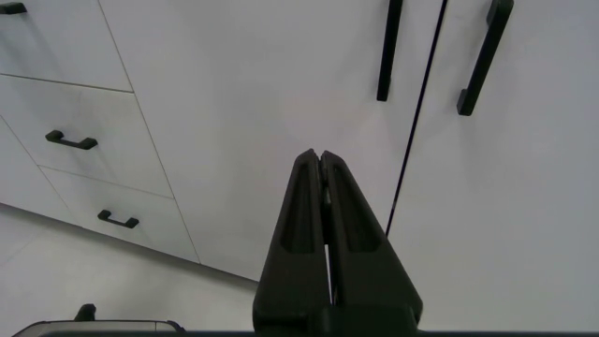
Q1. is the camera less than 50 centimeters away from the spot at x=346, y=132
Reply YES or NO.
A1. YES

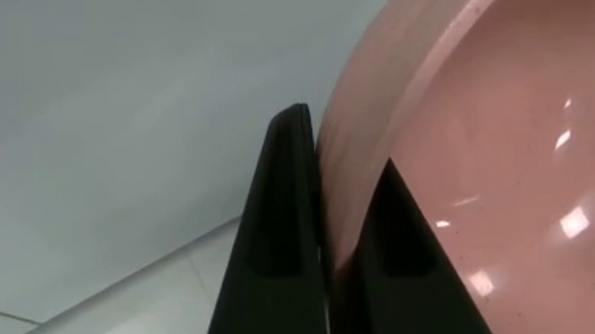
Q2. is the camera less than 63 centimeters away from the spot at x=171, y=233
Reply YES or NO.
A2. YES

